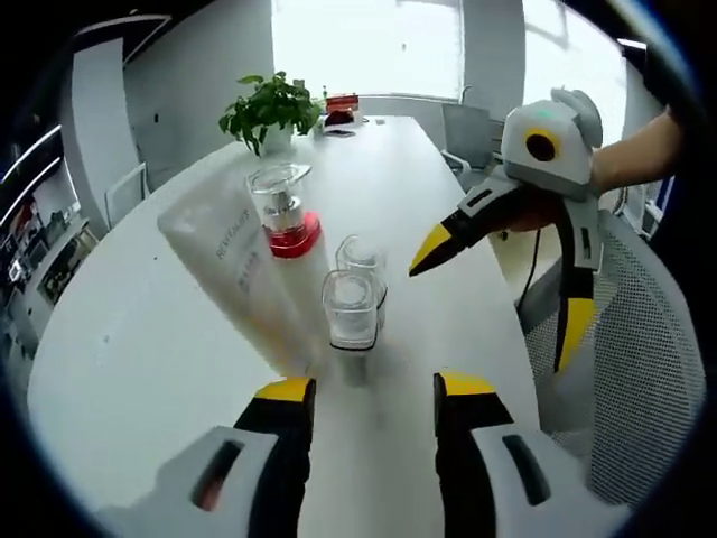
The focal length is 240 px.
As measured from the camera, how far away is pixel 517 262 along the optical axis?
1.437 meters

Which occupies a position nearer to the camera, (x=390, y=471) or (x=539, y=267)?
(x=390, y=471)

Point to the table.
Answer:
(134, 337)

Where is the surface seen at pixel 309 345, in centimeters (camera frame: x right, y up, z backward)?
(-4.4, -6.2, -18.0)

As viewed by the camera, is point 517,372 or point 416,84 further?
point 416,84

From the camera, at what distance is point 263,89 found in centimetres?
60.4

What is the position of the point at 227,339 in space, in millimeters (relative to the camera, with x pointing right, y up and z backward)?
(-155, -81, -229)

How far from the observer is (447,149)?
1.390 m

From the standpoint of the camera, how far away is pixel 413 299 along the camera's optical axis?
10.53 inches

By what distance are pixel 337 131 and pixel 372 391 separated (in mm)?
1118

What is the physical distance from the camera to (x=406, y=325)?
24.3 cm

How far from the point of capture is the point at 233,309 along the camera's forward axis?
0.094 metres

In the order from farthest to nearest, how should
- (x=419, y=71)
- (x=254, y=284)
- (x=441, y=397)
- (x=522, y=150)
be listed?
(x=419, y=71)
(x=522, y=150)
(x=254, y=284)
(x=441, y=397)

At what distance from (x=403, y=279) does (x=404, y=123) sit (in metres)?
1.273

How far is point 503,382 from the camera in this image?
184 mm

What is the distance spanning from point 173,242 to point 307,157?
2.431ft

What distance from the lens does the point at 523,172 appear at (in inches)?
5.76

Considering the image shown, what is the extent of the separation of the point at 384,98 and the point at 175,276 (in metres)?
2.250
